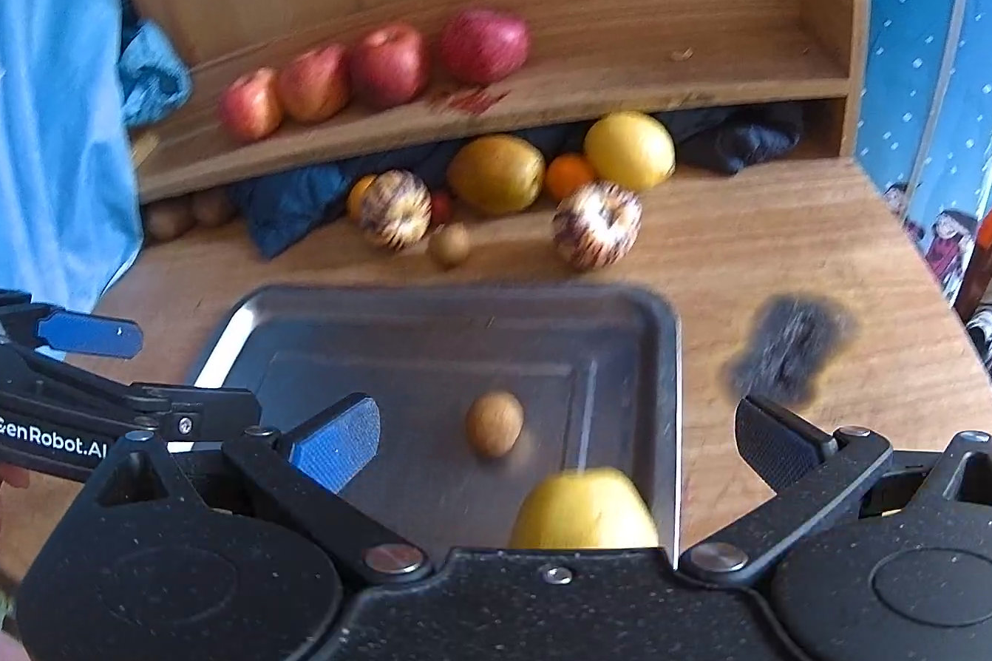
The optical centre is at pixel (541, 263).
> Give three numbers, x, y, z, in centimeters: the position of the lemon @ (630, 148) relative to the camera, with axes x right, y down, z forward.
(5.0, -7.9, 36.7)
